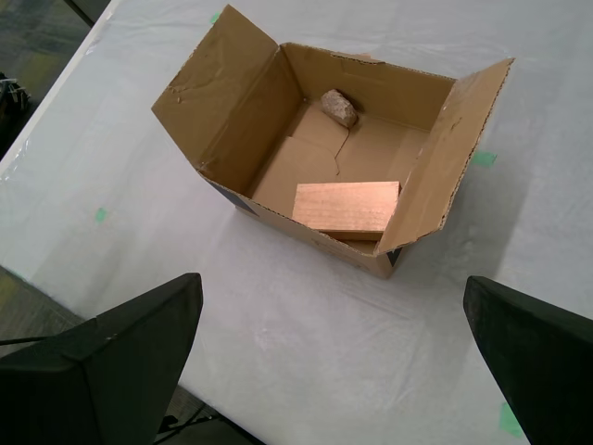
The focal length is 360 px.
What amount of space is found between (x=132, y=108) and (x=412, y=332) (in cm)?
63.5

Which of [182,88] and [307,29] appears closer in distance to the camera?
[182,88]

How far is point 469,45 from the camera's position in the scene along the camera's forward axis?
1.619 feet

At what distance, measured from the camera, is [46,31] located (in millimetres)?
2725

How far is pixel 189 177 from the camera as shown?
1.856ft

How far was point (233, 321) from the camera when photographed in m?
0.457

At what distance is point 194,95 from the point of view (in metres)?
0.403

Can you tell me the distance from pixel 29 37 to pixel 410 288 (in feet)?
11.964

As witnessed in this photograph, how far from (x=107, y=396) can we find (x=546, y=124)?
0.507 meters

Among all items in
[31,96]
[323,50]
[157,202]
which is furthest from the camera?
[31,96]

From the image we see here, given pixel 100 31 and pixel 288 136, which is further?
pixel 100 31

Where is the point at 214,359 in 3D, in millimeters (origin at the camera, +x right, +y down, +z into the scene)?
(-112, 170, 448)

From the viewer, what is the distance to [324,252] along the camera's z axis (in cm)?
45.1

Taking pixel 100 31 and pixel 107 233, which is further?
pixel 100 31

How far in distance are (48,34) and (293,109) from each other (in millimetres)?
3179

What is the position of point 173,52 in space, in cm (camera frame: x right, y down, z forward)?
(-25.8, -34.3, 70.3)

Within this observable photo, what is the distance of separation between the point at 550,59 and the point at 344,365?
45.9cm

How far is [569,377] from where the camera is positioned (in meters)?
0.069

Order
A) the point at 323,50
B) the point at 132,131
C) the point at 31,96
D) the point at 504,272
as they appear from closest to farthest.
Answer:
the point at 504,272
the point at 323,50
the point at 132,131
the point at 31,96

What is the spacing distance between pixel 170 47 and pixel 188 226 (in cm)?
41.6

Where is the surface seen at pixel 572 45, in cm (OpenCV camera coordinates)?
(34.0, -22.6, 44.5)

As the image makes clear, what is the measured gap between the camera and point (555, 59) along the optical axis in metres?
0.445

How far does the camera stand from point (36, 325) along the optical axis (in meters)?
1.632
